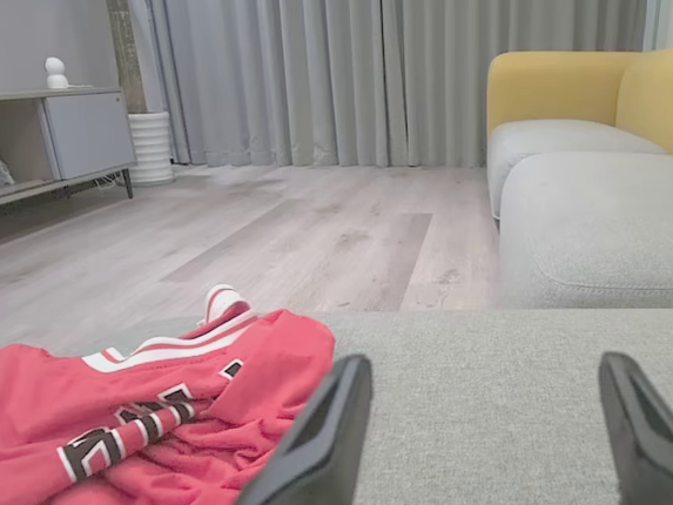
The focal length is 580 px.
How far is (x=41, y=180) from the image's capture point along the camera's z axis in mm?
2595

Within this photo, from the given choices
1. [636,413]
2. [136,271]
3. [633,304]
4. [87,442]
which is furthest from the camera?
[136,271]

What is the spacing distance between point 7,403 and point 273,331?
14.1 centimetres

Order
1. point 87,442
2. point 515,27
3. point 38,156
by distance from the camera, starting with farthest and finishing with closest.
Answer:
point 515,27 → point 38,156 → point 87,442

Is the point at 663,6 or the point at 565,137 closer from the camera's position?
the point at 565,137

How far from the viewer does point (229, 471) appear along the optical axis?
0.868 ft

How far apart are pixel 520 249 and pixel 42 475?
689 mm

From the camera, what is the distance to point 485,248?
1901 millimetres

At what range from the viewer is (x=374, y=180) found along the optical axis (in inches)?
128.08

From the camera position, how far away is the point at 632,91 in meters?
2.318

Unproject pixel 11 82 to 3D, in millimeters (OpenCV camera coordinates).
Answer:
(-1319, -692, 2843)

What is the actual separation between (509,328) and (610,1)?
3539 millimetres

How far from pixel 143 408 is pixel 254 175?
10.748ft

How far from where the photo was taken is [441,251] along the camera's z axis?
1.911m

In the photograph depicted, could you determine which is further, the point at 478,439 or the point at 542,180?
the point at 542,180

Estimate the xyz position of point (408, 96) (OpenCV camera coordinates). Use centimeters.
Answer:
(44.7, -94.8, 364.5)

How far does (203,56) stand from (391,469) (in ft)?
12.766

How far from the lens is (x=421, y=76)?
141.75 inches

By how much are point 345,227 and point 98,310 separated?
3.124 ft

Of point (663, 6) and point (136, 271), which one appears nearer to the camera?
point (136, 271)

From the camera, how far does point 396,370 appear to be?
36.6 cm

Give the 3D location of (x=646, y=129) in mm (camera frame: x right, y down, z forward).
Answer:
(1169, -487, 2059)

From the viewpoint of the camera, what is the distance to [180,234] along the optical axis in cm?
232.3
